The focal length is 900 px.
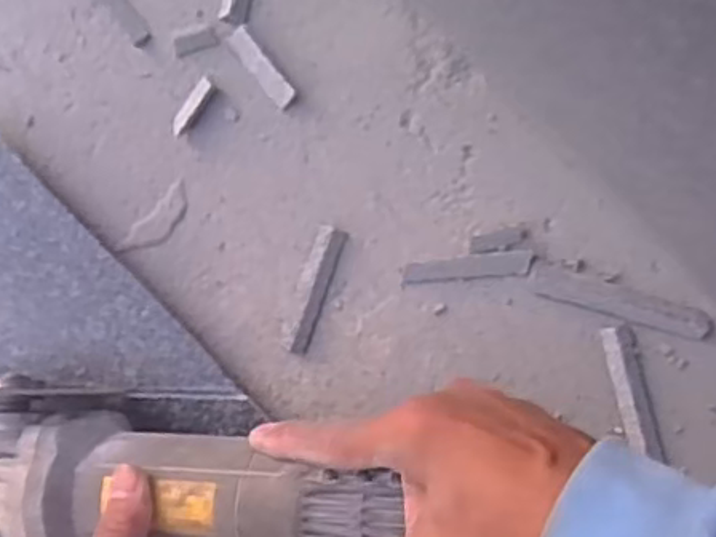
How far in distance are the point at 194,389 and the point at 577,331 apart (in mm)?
209

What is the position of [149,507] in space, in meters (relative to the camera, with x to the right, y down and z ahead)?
(-0.090, 0.103, 0.393)

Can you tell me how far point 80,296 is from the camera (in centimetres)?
49.3

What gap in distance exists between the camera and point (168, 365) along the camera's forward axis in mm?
486

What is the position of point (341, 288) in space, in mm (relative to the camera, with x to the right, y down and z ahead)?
(-9, 11, 501)

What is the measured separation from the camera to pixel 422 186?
0.496 metres

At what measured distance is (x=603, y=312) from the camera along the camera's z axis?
0.482 m

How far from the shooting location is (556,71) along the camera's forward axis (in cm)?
48.1

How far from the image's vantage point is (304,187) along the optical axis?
1.651 feet

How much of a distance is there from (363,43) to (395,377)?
18.7 cm

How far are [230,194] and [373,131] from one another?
8.7 cm

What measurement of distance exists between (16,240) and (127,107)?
0.313 ft

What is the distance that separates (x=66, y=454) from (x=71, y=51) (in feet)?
0.771

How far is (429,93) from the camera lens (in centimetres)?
49.8

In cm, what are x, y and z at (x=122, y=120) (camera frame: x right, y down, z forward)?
(-13.4, -8.4, 51.5)

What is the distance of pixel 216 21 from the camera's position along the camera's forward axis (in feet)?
1.672

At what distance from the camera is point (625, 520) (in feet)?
0.994

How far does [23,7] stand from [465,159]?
0.269 metres
